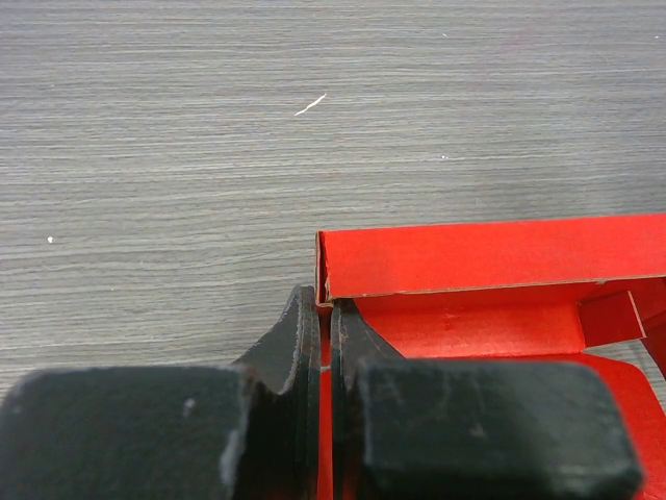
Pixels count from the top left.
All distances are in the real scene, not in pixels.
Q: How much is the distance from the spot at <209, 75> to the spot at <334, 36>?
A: ~8.7 cm.
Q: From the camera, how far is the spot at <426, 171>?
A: ~22.9 cm.
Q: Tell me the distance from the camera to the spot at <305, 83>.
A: ~25.2 cm.
